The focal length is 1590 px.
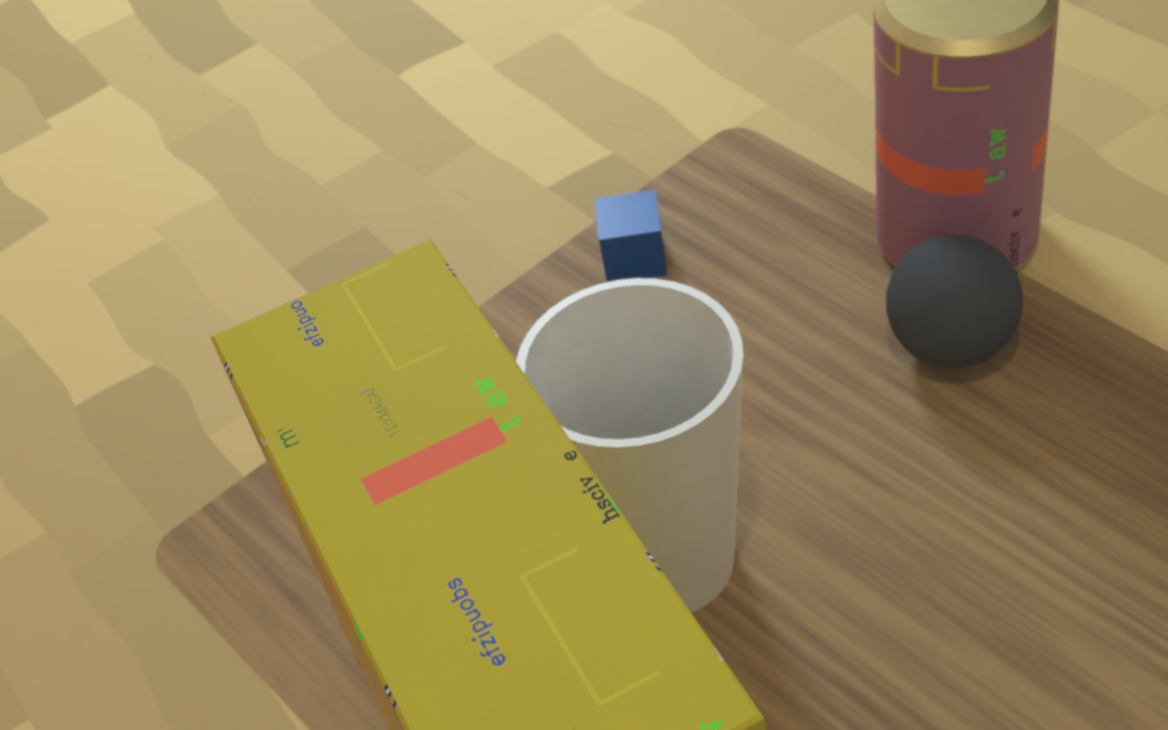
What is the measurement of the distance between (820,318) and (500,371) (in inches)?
12.61

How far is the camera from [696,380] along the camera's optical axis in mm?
540

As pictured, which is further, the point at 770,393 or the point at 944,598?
the point at 770,393

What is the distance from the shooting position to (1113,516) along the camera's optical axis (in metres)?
0.563

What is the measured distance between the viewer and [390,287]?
37.4 cm

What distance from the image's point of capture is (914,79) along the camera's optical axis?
57.9 cm

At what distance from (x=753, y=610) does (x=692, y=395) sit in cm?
7.9

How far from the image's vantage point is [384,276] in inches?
14.84

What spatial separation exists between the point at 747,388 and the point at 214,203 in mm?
285

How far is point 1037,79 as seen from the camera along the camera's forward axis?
0.579 meters

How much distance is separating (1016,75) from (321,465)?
337 millimetres

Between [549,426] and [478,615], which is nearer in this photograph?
[478,615]

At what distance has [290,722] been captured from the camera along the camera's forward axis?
1.819ft

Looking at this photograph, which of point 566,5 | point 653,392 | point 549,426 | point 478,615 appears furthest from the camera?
point 566,5

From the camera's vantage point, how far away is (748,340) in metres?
0.646

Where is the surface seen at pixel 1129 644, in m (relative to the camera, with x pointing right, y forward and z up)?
(0.180, 0.528, -0.093)

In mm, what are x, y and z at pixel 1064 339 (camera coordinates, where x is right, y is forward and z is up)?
(187, 622, 10)

